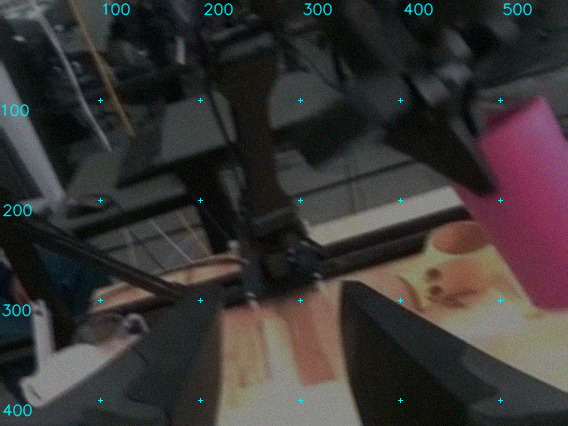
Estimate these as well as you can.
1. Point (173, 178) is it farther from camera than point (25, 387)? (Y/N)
Y
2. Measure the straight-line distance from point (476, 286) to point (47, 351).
~62.1 cm
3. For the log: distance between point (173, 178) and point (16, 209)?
~56.5 cm
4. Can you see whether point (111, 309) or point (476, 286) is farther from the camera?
Point (111, 309)
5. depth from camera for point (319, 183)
~334.4 cm
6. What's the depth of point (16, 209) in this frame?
~71.6 cm
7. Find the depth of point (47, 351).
~73.8 cm
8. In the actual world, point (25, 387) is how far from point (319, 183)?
~280.2 cm
